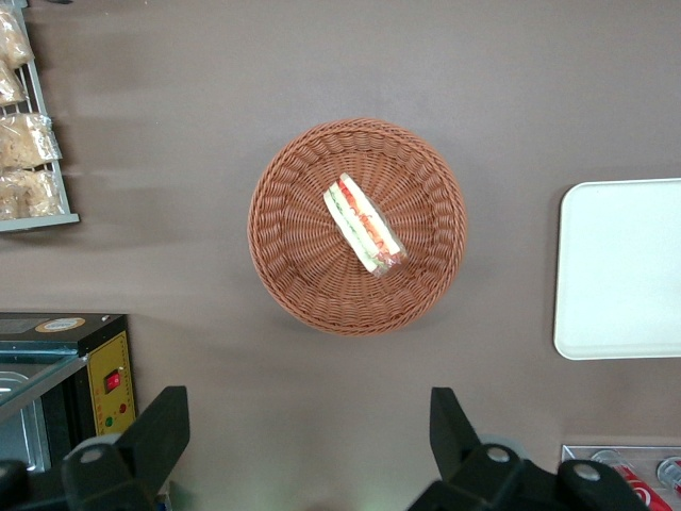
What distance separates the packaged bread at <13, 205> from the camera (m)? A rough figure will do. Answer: 0.57 m
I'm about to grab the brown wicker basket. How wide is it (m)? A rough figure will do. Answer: 0.29 m
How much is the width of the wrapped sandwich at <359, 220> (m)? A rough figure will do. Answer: 0.05 m
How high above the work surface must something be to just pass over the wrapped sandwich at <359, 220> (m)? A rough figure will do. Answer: 0.13 m
